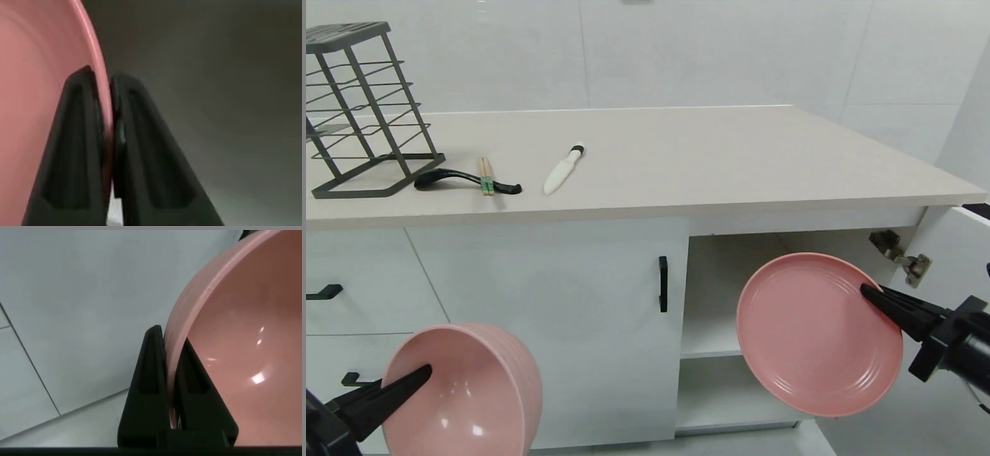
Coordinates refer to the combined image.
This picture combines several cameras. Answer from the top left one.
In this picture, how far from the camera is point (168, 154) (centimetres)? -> 9.4 cm
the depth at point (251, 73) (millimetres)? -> 604 mm
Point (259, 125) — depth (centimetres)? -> 53.8 cm
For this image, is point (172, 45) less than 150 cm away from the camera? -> yep
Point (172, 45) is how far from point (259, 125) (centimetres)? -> 18.3 cm
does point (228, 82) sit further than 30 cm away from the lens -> yep
